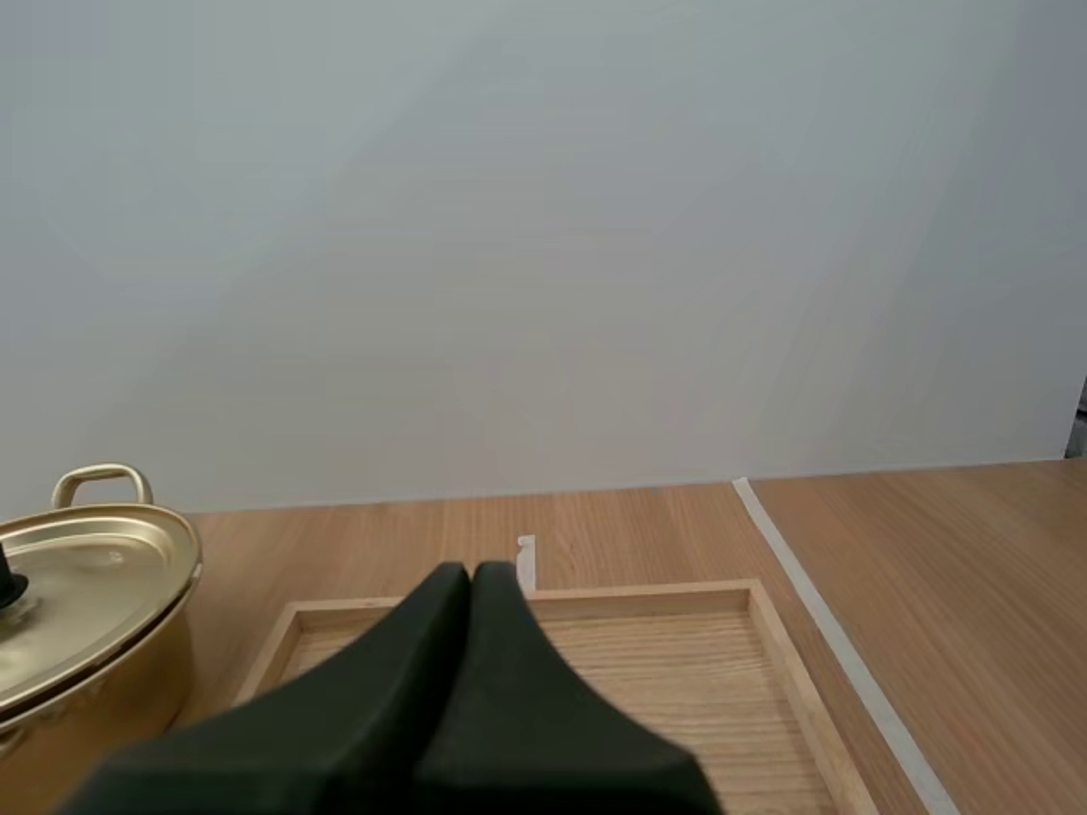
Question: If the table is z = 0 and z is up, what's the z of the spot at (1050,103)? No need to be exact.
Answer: Its height is 25 cm.

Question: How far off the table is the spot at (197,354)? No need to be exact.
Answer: Its height is 13 cm.

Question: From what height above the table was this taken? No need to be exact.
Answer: The camera is at 25 cm.

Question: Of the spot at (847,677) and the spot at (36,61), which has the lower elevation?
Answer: It's the spot at (847,677).

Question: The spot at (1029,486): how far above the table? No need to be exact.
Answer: Its height is 0 cm.

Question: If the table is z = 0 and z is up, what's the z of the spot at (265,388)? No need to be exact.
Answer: Its height is 10 cm.

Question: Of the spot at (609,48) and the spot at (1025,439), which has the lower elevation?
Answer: The spot at (1025,439) is lower.

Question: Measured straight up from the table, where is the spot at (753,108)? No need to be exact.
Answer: Its height is 26 cm.

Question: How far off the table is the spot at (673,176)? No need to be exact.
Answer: Its height is 22 cm.

